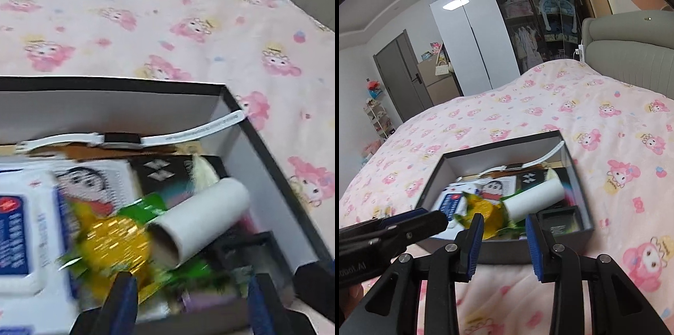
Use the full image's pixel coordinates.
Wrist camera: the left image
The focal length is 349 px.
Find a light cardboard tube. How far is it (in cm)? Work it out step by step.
Location: (197, 221)
Edge pixels: (186, 200), (212, 242)
Apparent size = √((212 - 186)² + (242 - 200)²) = 49 px
Real size ≈ 4.1 cm
Depth = focal length · real size / apparent size = 349 · 4.1 / 49 = 29.2 cm
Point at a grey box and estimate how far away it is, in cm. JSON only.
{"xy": [101, 221], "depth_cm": 24.1}
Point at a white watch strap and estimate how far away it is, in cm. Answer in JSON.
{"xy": [135, 139], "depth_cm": 35.9}
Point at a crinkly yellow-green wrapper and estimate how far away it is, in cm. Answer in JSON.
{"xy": [118, 249], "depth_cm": 23.1}
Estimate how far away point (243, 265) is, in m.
0.31
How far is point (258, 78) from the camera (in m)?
0.56
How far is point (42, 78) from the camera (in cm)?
29.4
